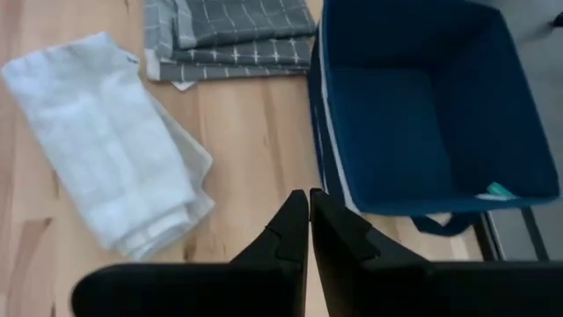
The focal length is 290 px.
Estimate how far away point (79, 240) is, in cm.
33.1
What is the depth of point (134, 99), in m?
0.36
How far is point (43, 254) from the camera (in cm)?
32.0
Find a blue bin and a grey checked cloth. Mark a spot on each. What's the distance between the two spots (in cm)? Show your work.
Blue bin: pixel (425, 110), depth ≈ 50.3 cm
Grey checked cloth: pixel (215, 39), depth ≈ 41.3 cm
Difference in the image plane ≈ 36.3 cm
Depth difference = 50.3 - 41.3 = 9.0 cm
Straight-line distance = √(difference in the image plane² + depth difference²) = √(36.3² + 9.0²) = 37.4 cm
